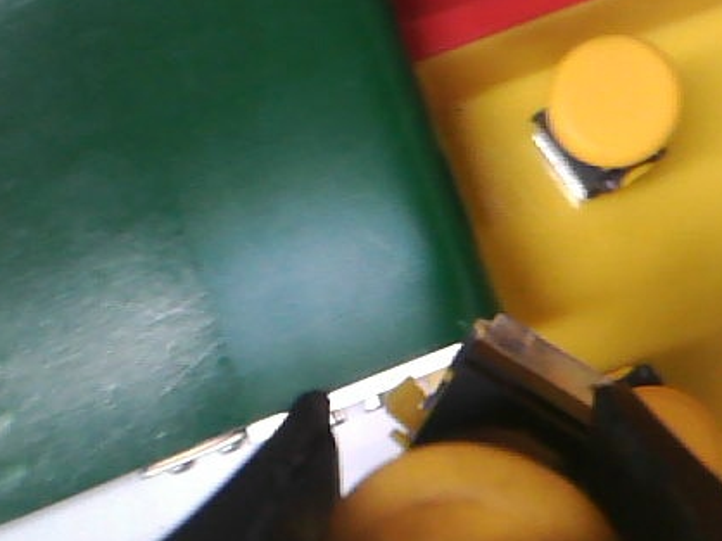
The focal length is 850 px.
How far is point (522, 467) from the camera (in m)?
0.095
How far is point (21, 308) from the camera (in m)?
0.252
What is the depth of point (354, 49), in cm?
25.6
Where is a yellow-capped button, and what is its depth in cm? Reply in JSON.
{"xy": [614, 106], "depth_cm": 24.2}
